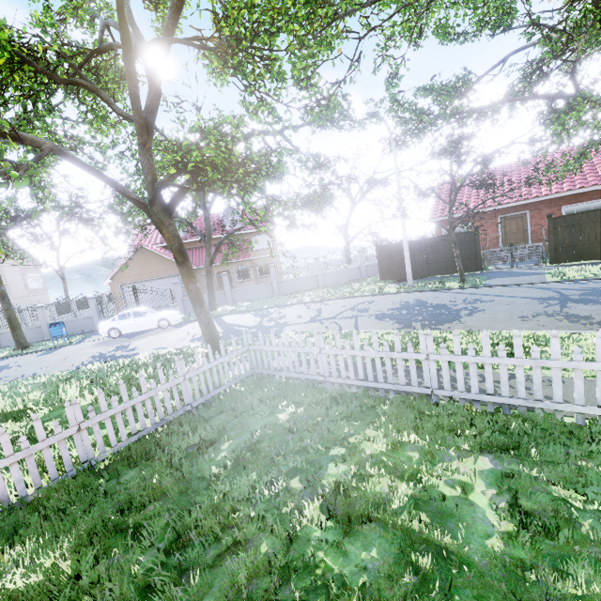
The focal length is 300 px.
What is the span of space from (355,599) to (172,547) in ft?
5.80

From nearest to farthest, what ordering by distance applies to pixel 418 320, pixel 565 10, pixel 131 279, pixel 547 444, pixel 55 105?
1. pixel 547 444
2. pixel 565 10
3. pixel 418 320
4. pixel 55 105
5. pixel 131 279

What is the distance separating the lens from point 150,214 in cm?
822

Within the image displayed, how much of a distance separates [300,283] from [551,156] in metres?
20.4

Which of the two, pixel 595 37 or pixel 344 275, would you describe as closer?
pixel 595 37

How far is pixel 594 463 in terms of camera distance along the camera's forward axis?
3074 mm

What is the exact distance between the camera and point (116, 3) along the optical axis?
21.5ft

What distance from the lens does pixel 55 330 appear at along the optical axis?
711 inches

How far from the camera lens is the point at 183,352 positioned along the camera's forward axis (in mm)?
10930

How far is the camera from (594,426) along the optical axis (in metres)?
3.71

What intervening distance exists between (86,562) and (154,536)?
0.58m

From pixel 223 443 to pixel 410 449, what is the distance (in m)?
2.66

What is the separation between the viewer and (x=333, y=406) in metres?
5.12

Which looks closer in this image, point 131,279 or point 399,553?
point 399,553

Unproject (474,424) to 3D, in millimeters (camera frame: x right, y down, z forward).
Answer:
(2375, 1697, 4098)

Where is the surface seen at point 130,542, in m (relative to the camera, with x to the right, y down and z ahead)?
(-1.59, 2.27, 2.82)

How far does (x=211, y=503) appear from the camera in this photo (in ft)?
10.8

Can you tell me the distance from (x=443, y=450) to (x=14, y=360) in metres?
21.3

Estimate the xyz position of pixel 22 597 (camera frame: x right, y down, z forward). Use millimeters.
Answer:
(-2266, 2419, 2445)

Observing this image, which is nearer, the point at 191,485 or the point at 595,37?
the point at 191,485

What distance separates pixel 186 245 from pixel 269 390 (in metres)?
29.6

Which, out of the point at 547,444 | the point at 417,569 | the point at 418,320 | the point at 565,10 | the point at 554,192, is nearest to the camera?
the point at 417,569

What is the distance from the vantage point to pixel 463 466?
11.0ft
